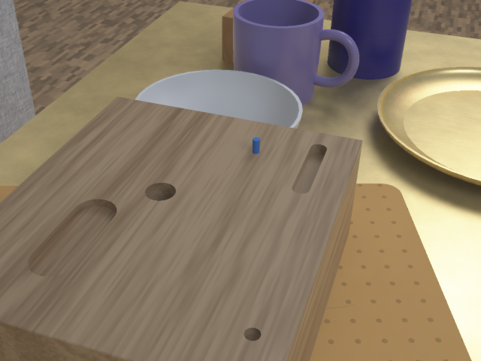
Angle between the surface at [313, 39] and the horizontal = 89°
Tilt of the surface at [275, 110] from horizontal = 51°
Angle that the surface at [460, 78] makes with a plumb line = 63°
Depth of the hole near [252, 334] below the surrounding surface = 5 mm
